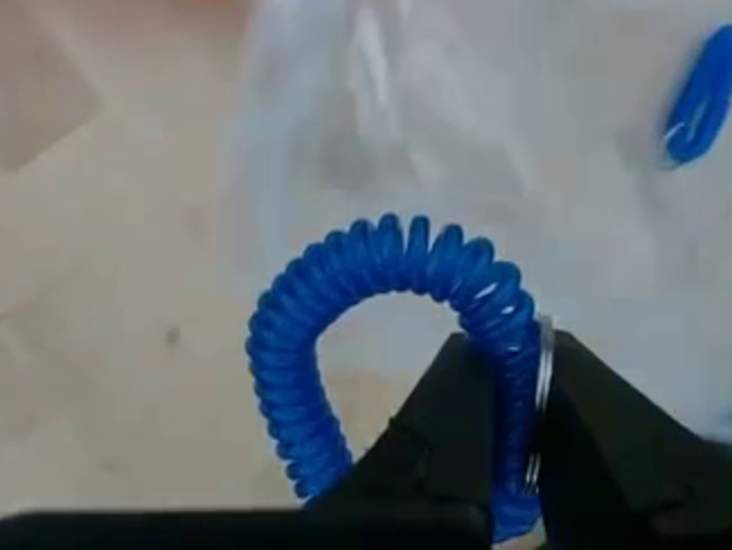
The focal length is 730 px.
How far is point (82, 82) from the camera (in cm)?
29.6
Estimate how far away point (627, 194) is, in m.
0.347
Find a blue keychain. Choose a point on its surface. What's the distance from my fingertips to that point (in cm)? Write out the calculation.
Where the fingertips would meet: at (506, 363), depth: about 10.9 cm
Blue keychain: at (706, 98), depth: about 34.0 cm
Forward = object depth - fingertip depth = 34.0 - 10.9 = 23.1 cm
Right of the fingertips: about 11.6 cm
Down from the fingertips: about -8.5 cm
Straight-line distance = sqrt(forward^2 + right^2 + down^2) = sqrt(23.1^2 + 11.6^2 + (-8.5)^2) = 27.2 cm
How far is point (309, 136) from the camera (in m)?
0.316
